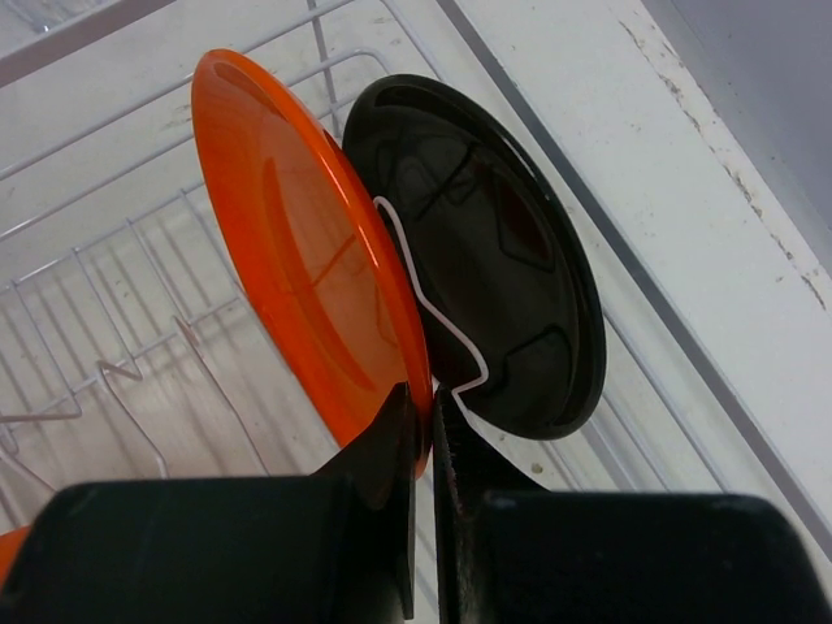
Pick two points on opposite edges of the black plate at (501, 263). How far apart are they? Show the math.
True size ≈ 13.2 cm
Edges: (405, 76), (573, 430)
Size in the image = √((573 - 405)² + (430 - 76)²) = 392 px
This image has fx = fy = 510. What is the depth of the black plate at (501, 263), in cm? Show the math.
Depth = focal length · true size / size in the image = 510 · 13.2 / 392 = 17.2 cm
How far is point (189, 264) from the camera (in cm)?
27.3
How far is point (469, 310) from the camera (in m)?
0.190
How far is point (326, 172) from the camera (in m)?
0.115
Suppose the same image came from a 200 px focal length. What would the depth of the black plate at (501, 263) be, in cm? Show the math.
Depth = focal length · true size / size in the image = 200 · 13.2 / 392 = 6.7 cm
